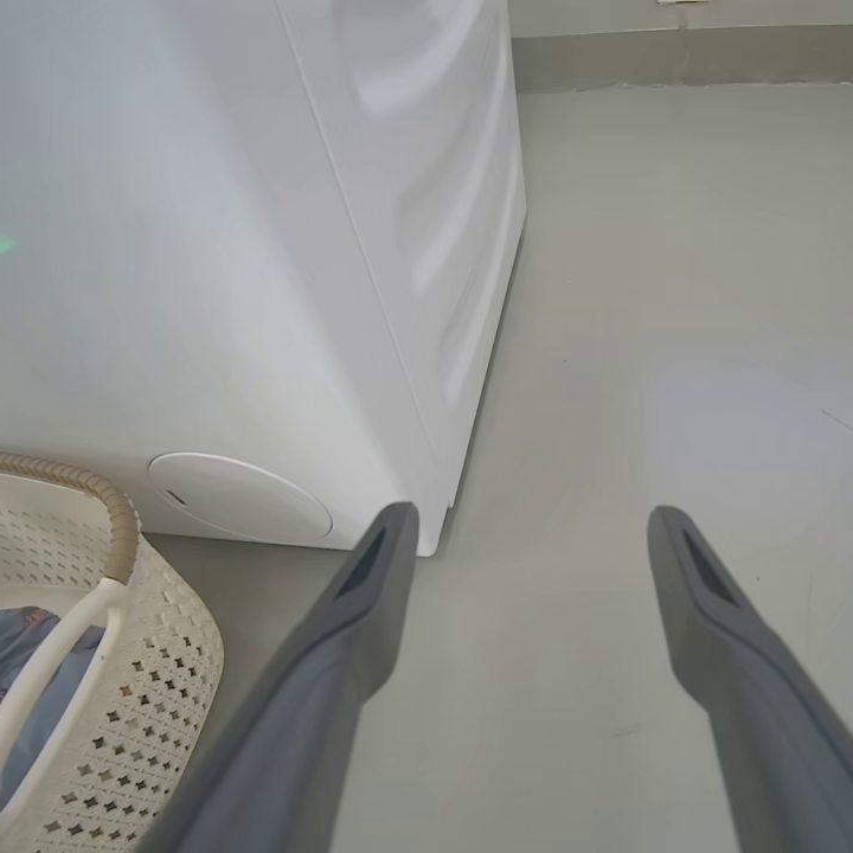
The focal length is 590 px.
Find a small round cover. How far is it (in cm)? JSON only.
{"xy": [239, 498], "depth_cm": 33.3}
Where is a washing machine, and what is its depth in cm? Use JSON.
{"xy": [111, 236], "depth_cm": 19.5}
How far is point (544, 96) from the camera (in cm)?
82.9
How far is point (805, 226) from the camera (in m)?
0.57
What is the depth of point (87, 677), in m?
0.24
